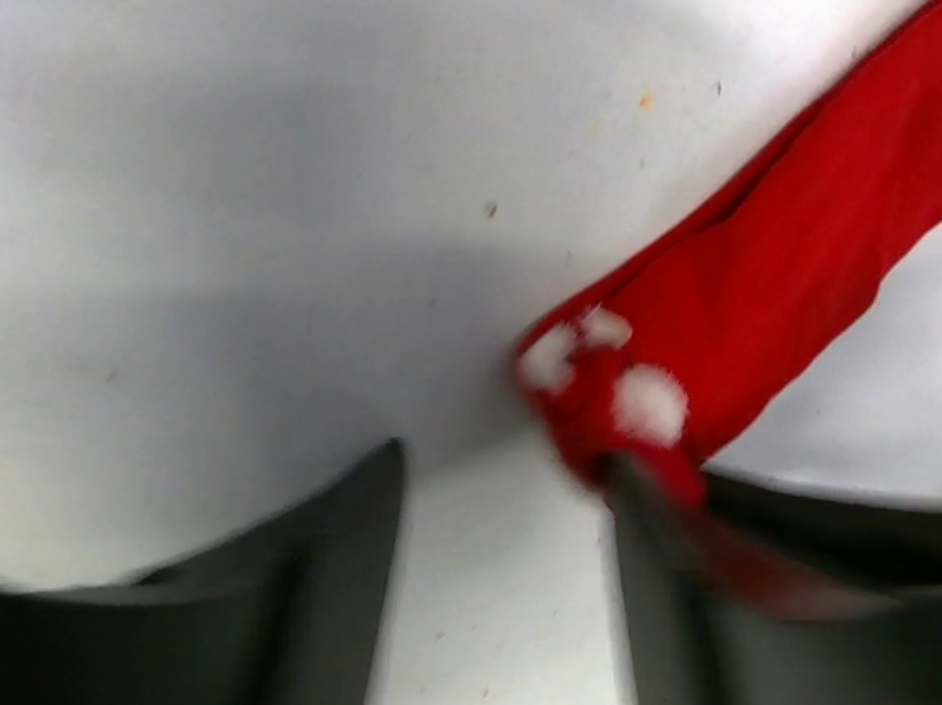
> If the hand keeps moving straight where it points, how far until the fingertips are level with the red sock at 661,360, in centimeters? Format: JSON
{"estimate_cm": 3.2}
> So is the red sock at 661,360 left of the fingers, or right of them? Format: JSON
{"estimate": "right"}
